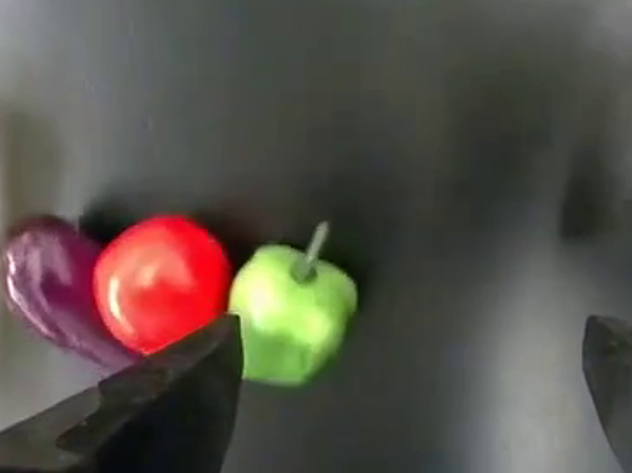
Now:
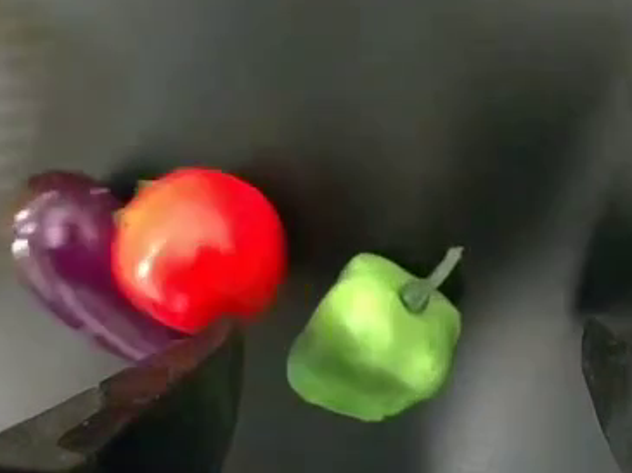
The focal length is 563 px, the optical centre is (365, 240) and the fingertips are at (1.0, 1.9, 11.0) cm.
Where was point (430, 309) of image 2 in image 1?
[319, 279]
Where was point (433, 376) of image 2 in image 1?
[326, 331]
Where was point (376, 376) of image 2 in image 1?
[277, 339]
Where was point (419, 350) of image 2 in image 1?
[312, 313]
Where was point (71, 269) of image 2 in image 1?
[57, 299]
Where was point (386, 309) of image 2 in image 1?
[280, 284]
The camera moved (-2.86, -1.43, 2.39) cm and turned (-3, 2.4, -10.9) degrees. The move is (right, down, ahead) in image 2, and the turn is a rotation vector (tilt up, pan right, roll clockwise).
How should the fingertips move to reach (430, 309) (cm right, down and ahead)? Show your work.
Same point in image 1: (319, 279)
Lens distortion: small
Without the rotation = (319, 279) rotated by (3, -2.4, 10.9) degrees = (292, 238)
Disparity in x = 292 - 430 = -138 px
Pixels from centre = 292 - 365 = -73 px
Depth = (focal length * move right - pixels from centre * move ahead) / disparity = (563 * (-2.86) - (-73) * 2.39) / (-138) = (-1610.18 - (-174.47)) / (-138) = -1435.71 / (-138) = 10.4 cm
Right of the camera = (x - centre x) * depth / focal length = (430 - 365) * 10.4 / 563 = 1.2 cm
Down from the camera = (y - centre y) * depth / focal length = (309 - 240) * 10.4 / 563 = 1.3 cm
Offset = (right, down, depth) - fingertips = (1.2, 1.3, 10.4) - (1.0, 1.9, 11.0) = (0.2, -0.6, -0.6) cm
Between the fingers? yes
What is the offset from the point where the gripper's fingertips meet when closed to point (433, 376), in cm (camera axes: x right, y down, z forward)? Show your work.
Same point in image 1: (326, 331)
Lens distortion: small
Without the rotation = (326, 331) rotated by (3, -2.4, 10.9) degrees = (289, 290)
Disparity in x = 289 - 433 = -144 px
Pixels from centre = 289 - 365 = -76 px
Depth = (focal length * move right - pixels from centre * move ahead) / disparity = (563 * (-2.86) - (-76) * 2.39) / (-144) = (-1610.18 - (-181.64)) / (-144) = -1428.54 / (-144) = 9.9 cm
Right of the camera = (x - centre x) * depth / focal length = (433 - 365) * 9.9 / 563 = 1.2 cm
Down from the camera = (y - centre y) * depth / focal length = (376 - 240) * 9.9 / 563 = 2.4 cm
Offset = (right, down, depth) - fingertips = (1.2, 2.4, 9.9) - (1.0, 1.9, 11.0) = (0.2, 0.5, -1.1) cm
Between the fingers? yes
